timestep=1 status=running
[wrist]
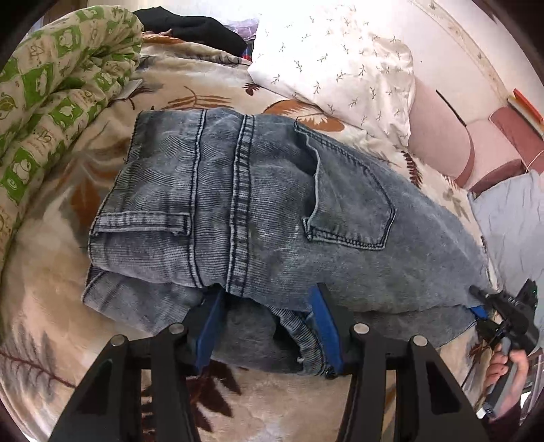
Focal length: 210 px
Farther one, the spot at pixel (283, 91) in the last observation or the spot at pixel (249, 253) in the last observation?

The spot at pixel (283, 91) in the last observation

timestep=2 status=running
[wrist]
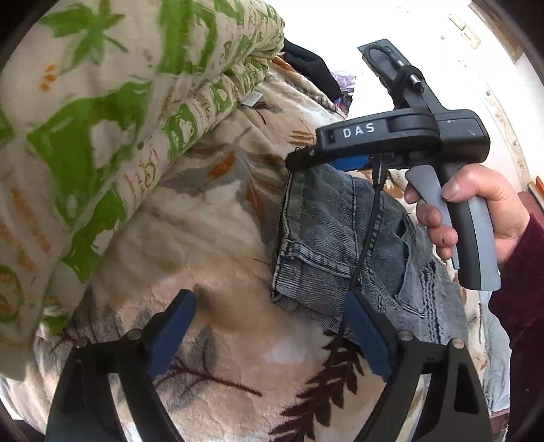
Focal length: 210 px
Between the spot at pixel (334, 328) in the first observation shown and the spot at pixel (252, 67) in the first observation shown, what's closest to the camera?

The spot at pixel (334, 328) in the first observation shown

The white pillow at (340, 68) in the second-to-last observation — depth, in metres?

0.276 m

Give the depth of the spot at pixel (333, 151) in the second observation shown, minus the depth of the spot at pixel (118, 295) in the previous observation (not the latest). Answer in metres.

0.026 m

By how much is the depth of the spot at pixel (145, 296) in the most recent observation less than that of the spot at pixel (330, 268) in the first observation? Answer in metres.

0.031 m

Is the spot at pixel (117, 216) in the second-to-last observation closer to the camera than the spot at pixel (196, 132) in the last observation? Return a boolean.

True

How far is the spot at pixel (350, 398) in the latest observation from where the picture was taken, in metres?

0.126 m

